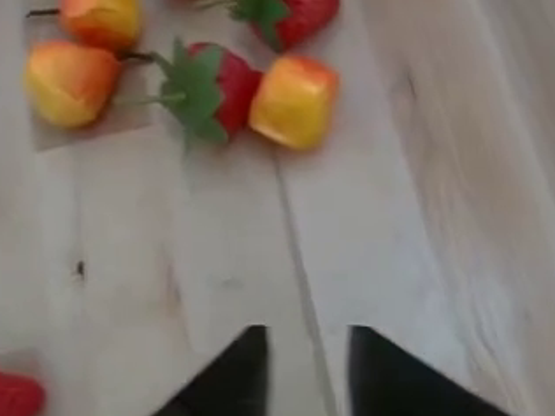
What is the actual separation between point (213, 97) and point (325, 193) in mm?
51

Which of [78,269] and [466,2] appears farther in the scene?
[466,2]

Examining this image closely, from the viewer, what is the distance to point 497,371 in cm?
18.0

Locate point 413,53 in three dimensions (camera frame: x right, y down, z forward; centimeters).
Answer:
(5.1, -5.7, 22.0)

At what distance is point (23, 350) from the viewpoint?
0.190 m

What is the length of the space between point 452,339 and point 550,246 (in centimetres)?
4.6

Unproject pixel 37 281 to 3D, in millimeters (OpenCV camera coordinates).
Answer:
(-86, 26, 198)

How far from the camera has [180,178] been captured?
0.683 ft

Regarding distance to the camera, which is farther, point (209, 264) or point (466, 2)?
point (466, 2)

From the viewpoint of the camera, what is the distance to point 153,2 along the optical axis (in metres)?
0.234

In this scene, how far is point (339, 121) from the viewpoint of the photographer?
0.212 meters

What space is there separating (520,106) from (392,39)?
53 mm

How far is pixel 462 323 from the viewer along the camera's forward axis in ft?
0.608

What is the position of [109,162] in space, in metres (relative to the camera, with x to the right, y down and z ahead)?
(-0.063, -0.017, 0.212)

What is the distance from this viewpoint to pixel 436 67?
0.217 m

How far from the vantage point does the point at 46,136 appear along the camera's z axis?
0.217 metres

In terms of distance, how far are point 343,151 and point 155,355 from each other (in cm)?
9.7

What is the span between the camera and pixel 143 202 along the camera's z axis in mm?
206

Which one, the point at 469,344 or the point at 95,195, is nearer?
the point at 469,344

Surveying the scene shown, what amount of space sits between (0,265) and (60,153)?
47 millimetres

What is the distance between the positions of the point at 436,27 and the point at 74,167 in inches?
5.77
